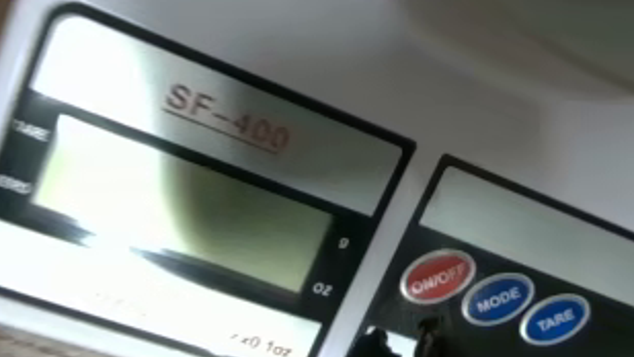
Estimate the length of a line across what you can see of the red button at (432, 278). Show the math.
Real size ~ 1.6 cm
Edges: (402, 294), (473, 258)
Size in the image = sqrt((473 - 402)**2 + (294 - 258)**2) = 80 px
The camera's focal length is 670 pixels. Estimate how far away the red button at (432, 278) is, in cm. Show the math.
Distance from the camera = focal length * real size / size in the image = 670 * 1.6 / 80 = 13.4 cm
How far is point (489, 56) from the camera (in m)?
0.126
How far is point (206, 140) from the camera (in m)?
0.120
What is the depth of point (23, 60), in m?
0.111
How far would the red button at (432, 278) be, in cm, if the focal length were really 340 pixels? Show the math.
Distance from the camera = focal length * real size / size in the image = 340 * 1.6 / 80 = 6.8 cm
